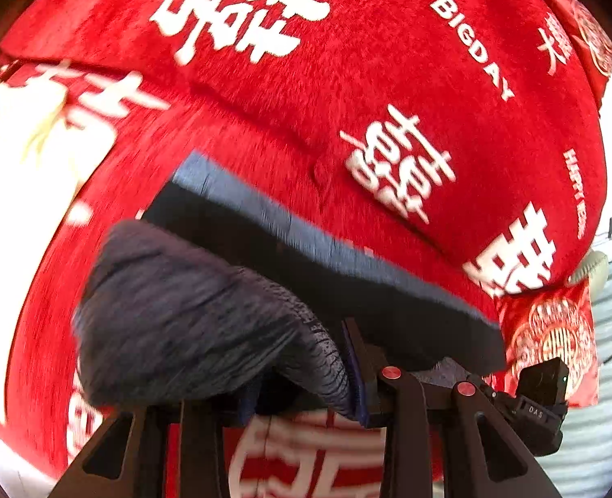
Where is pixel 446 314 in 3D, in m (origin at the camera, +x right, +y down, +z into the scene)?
(0.239, 0.109, 0.366)

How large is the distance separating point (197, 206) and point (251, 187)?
0.240 feet

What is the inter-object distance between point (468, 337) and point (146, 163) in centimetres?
56.7

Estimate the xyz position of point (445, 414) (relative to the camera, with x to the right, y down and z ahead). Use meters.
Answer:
(0.047, 0.055, 0.060)

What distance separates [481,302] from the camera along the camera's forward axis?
50.6 cm

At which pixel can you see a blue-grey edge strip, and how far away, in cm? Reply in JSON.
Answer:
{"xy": [262, 202], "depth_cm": 26.7}

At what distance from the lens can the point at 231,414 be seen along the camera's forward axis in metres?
0.059

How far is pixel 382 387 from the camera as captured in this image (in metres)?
0.071

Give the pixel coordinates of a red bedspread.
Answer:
(384, 84)

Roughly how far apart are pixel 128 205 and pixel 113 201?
1.6 cm

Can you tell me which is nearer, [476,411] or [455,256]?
[476,411]

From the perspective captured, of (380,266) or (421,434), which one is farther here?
(380,266)

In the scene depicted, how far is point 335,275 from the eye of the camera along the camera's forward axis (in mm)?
284

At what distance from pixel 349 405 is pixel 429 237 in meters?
0.418

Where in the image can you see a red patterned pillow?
(554, 336)

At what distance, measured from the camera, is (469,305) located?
43.0 centimetres

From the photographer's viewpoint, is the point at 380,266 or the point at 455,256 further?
the point at 455,256

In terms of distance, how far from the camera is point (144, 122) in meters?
0.220

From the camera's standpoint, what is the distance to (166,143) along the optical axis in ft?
0.748

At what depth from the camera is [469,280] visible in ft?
1.624
